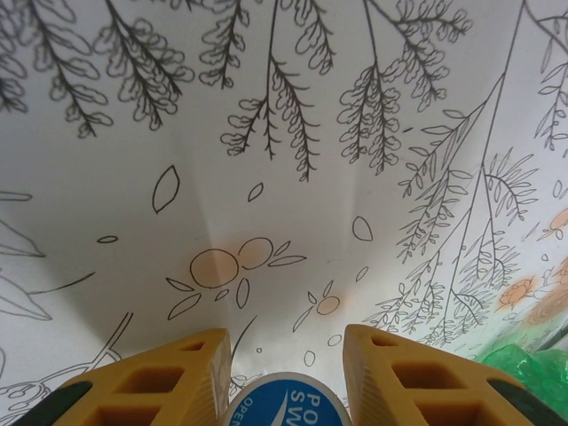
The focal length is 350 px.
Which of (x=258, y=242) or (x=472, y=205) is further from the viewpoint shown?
(x=472, y=205)

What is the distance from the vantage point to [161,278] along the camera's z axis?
0.08 m

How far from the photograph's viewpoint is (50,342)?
2.98 inches

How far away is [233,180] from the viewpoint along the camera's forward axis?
0.07 meters

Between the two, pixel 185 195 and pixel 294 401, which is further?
pixel 294 401

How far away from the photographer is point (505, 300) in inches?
6.31

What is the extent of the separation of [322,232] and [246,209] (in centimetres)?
2.3

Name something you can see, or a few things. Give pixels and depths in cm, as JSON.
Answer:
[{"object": "Pocari Sweat bottle", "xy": [286, 404], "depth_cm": 8.8}]

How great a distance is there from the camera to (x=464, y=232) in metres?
0.11

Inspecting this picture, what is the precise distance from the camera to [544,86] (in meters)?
0.08

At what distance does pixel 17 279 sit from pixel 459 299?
145 mm

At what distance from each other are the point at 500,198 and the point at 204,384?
0.10 meters

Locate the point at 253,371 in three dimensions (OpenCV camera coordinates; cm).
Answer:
(-0.9, 5.3, 11.6)

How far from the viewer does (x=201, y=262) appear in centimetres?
7.8

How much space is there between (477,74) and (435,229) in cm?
4.6

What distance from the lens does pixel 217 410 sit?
80 mm

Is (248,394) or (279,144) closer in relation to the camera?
(279,144)

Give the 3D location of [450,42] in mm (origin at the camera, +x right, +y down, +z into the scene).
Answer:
(33, -33, 66)
